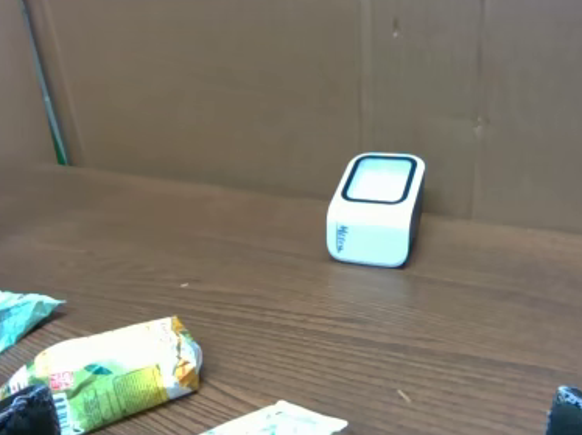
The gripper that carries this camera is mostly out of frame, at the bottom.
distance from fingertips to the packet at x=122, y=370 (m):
0.29
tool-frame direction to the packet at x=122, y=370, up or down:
down
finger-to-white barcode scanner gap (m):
0.44
